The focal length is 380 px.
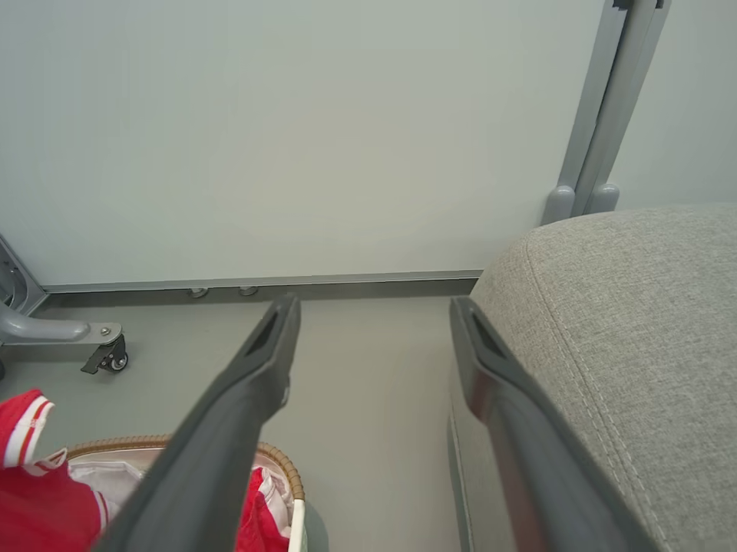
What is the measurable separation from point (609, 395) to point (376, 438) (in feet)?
1.246

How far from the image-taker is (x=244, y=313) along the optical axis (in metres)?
0.730

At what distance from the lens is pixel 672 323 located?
213mm

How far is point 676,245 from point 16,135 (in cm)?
79.2

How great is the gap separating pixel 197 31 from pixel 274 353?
1.667 ft

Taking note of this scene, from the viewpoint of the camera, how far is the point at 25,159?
0.542m

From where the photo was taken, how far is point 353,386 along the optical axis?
1.939 feet

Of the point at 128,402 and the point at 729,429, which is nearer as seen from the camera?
the point at 729,429

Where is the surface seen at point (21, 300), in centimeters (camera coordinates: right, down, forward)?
(-65.9, 4.8, 68.1)

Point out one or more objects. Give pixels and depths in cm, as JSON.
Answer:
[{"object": "seat", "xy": [699, 322], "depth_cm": 20.8}]

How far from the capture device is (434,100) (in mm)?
494

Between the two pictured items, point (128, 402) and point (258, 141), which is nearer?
point (258, 141)

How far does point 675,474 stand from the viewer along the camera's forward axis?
16.4cm

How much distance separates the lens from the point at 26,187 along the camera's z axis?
572mm

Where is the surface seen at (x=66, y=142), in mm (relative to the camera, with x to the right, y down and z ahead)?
(-440, -196, 526)

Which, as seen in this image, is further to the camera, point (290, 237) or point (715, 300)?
point (290, 237)

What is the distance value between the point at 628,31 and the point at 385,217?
1.269 ft

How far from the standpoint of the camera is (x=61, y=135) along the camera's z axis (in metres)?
0.518
